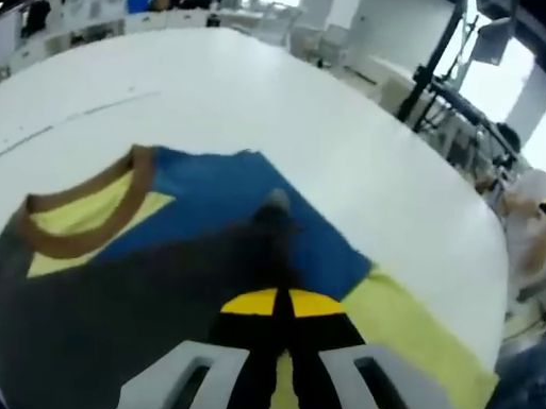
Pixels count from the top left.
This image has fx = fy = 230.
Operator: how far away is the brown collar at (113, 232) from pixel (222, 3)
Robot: approx 157.0 in
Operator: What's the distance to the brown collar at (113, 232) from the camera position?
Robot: Its depth is about 5.1 in.
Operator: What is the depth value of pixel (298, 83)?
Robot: The camera is 15.8 in from pixel (298, 83).
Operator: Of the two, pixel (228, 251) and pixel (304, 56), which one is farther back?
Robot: Probably pixel (304, 56).
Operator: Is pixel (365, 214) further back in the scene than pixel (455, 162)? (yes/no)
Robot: no
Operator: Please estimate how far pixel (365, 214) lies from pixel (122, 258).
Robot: Roughly 8.3 in in a straight line.
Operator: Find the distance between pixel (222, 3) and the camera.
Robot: I'd estimate 95.9 in.
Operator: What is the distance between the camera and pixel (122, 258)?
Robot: Maybe 4.8 in.
